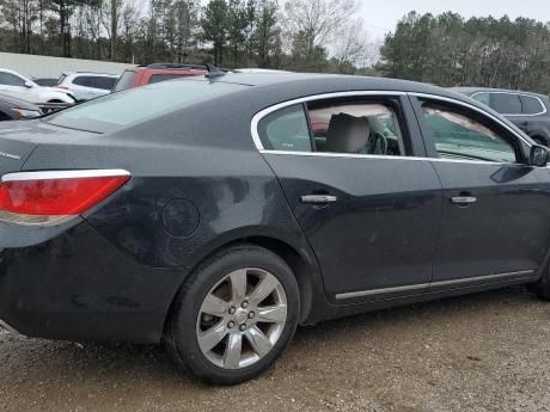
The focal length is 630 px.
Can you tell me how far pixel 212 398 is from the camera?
2988 millimetres

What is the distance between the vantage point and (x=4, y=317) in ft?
8.81

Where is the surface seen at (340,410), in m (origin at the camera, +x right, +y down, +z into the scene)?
(0.31, 0.98, 2.96)

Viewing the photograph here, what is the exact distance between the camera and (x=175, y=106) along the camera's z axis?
10.4 ft

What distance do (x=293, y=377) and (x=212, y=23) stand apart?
198ft

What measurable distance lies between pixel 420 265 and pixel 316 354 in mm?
820

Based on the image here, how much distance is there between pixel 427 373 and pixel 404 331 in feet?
1.94

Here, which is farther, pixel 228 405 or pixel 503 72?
pixel 503 72

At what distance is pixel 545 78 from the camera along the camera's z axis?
7622cm

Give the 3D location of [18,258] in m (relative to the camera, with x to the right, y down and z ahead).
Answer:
(-1.07, 0.22, 2.59)

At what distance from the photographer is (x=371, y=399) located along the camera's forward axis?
309 cm

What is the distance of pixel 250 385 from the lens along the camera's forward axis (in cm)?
315

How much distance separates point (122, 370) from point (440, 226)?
6.60ft

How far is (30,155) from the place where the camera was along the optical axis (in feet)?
8.86

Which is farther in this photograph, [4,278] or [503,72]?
[503,72]

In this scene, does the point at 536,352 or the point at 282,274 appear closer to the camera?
the point at 282,274

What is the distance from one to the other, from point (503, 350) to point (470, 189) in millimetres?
1015

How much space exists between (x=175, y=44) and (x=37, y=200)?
61.0 meters

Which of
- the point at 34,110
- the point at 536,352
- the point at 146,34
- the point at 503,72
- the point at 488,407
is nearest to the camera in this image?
the point at 488,407

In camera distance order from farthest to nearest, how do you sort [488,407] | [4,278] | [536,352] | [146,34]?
[146,34]
[536,352]
[488,407]
[4,278]

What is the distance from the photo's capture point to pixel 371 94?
3.71m

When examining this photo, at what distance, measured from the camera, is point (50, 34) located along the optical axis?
55.7 m

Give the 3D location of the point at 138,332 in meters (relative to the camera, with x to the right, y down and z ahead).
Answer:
(-0.63, 0.58, 2.83)
